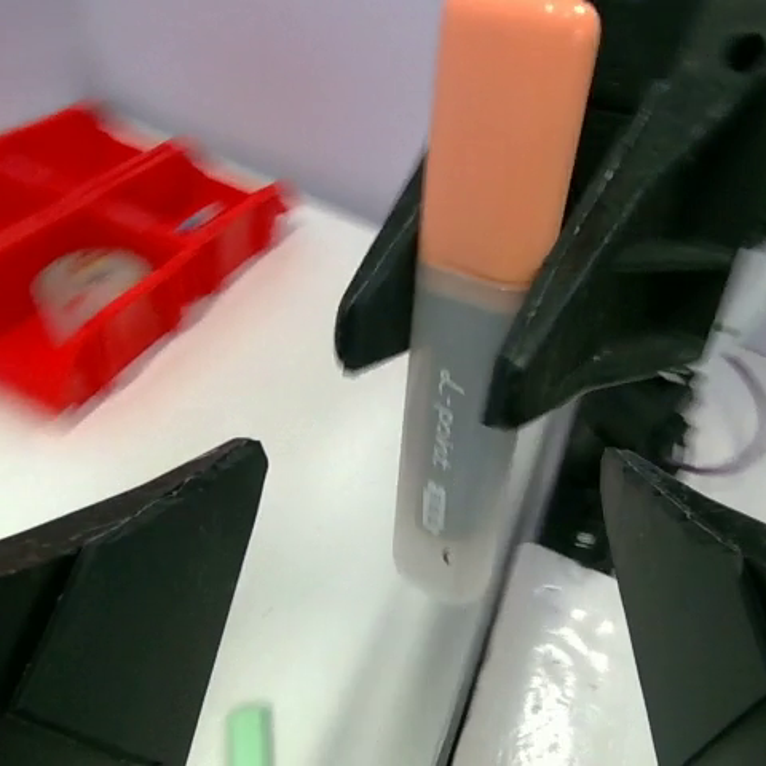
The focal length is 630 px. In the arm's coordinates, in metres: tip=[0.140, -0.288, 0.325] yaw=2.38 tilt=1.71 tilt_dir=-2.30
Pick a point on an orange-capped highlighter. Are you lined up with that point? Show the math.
Orange-capped highlighter: pixel (514, 56)
Spot straight below the gripper: (427, 458)
Gap right in the image ≈ -0.007 m, ignoring height (the point only appears right of the landing spot because of the viewpoint)
Gap up in the image ≈ -0.001 m
Image right, in the arm's axes = (cos(yaw), sin(yaw)) = (cos(2.38), sin(2.38)) = (-0.724, 0.690)
Image up, in the arm's axes = (-sin(yaw), cos(yaw)) = (-0.690, -0.724)
Move = gap right · image right + gap up · image up = -0.007 · (-0.724, 0.690) + (-0.001) · (-0.690, -0.724) = (0.006, -0.004) m
Target = tip + move = (0.140, -0.288) + (0.006, -0.004) = (0.146, -0.292) m
Distance to move = √(0.006² + (-0.004)²) = 0.007 m
Lined up (within 0.02 m)? 0.007 < 0.02, so yes
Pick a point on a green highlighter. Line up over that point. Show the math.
Green highlighter: pixel (249, 725)
Spot straight below the gripper: (427, 458)
Gap right in the image ≈ -0.045 m
Gap up in the image ≈ 0.037 m, ignoring height (the point only appears below the landing spot because of the viewpoint)
Image right, in the arm's axes = (cos(yaw), sin(yaw)) = (cos(2.38), sin(2.38)) = (-0.724, 0.690)
Image up, in the arm's axes = (-sin(yaw), cos(yaw)) = (-0.690, -0.724)
Move = gap right · image right + gap up · image up = -0.045 · (-0.724, 0.690) + 0.037 · (-0.690, -0.724) = (0.007, -0.058) m
Target = tip + move = (0.140, -0.288) + (0.007, -0.058) = (0.147, -0.346) m
Distance to move = √(0.007² + (-0.058)²) = 0.058 m
Lined up before moving (within 0.02 m)? 0.058 ≥ 0.02, so no
